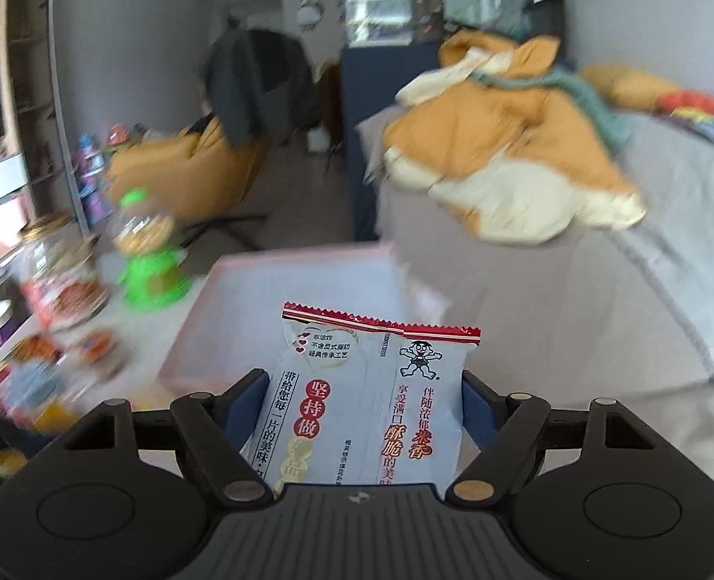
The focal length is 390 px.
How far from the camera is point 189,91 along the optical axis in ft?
11.86

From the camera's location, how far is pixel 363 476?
0.10 m

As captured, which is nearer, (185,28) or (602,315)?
(602,315)

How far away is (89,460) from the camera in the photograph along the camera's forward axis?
0.06 m

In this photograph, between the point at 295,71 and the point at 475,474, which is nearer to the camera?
the point at 475,474

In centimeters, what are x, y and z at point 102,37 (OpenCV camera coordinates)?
(-211.9, -208.1, 219.5)

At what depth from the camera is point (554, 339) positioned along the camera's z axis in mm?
490

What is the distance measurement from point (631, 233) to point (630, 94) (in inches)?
14.98

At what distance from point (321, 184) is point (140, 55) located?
2300mm

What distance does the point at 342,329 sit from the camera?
134 mm

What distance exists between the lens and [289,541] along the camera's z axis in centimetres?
4.5

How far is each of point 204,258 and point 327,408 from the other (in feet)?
6.09

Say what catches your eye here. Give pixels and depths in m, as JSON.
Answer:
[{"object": "pink box", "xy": [229, 318], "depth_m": 0.404}, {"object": "pale rice-cracker packet", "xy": [370, 397], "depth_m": 0.119}]

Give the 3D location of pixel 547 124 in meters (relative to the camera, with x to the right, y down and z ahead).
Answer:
(0.449, -0.390, 0.781)

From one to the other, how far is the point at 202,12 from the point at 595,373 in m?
5.23

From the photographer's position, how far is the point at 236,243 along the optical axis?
6.269 ft

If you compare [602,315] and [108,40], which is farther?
[108,40]

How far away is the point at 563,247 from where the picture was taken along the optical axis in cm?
67.4
